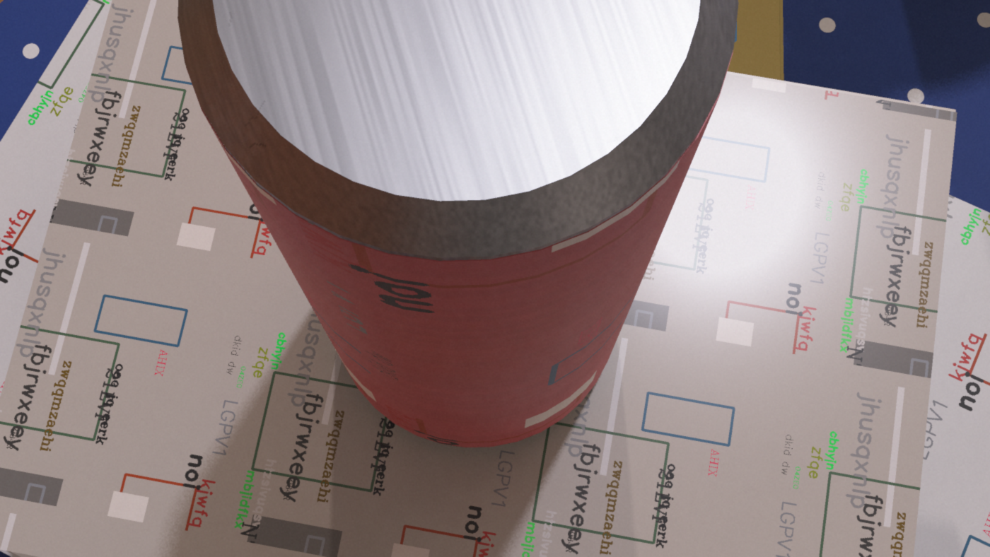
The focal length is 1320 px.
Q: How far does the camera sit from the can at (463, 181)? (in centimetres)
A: 11.6
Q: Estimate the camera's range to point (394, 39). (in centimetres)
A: 11.9
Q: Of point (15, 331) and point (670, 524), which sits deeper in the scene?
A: point (15, 331)
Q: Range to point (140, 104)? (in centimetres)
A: 26.1
